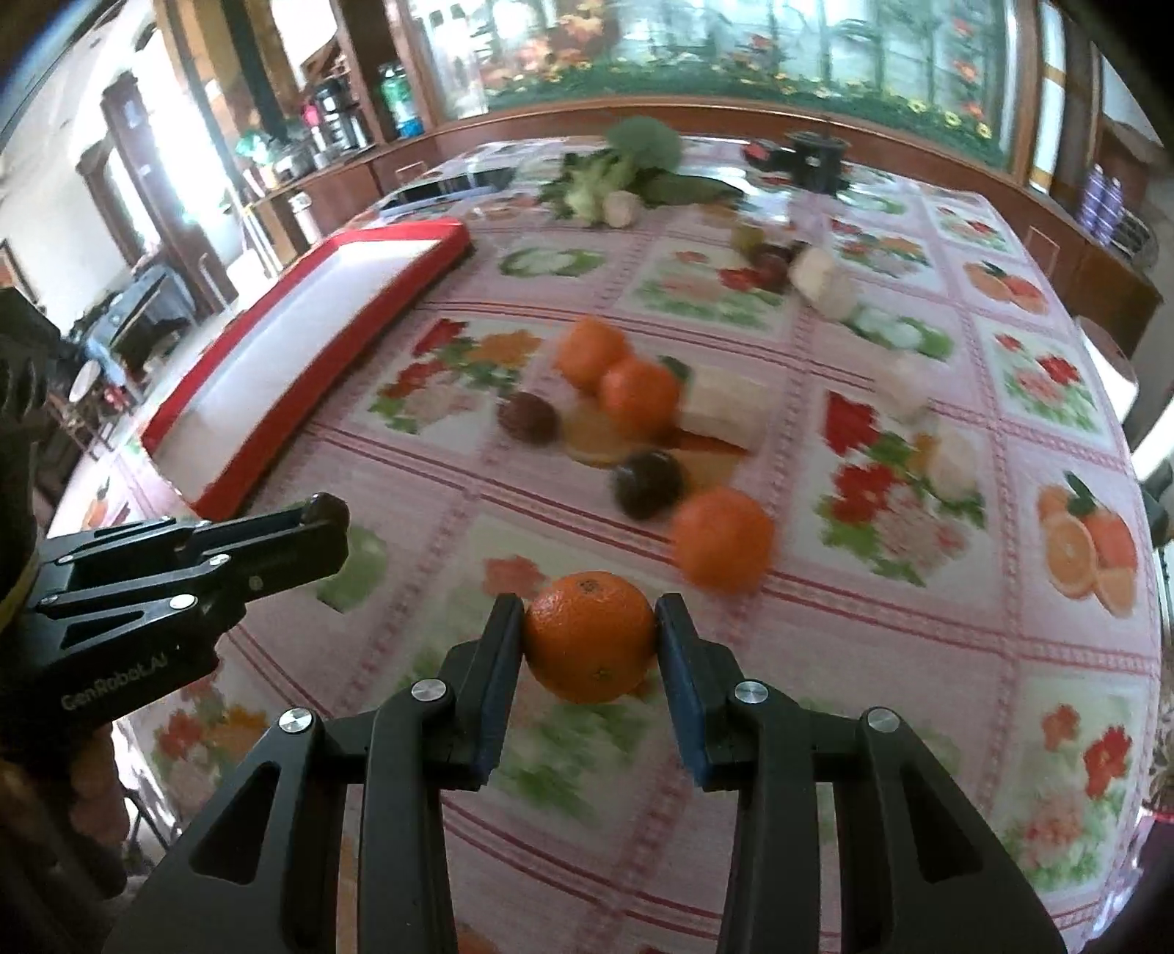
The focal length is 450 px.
Q: Is it false that the dark round fruit at (x=650, y=478) is closer to the camera than the tangerine at (x=588, y=634)?
A: Yes
Q: Suppose a haze effect is added that grows stronger toward the top of the picture; which of the tangerine at (x=588, y=634) or the dark round fruit at (x=650, y=478) looks hazier?
A: The dark round fruit
Q: Of the dark round fruit at (x=650, y=478) and the tangerine at (x=588, y=634), is the tangerine at (x=588, y=634) the one that isn't nearer the camera?
A: No
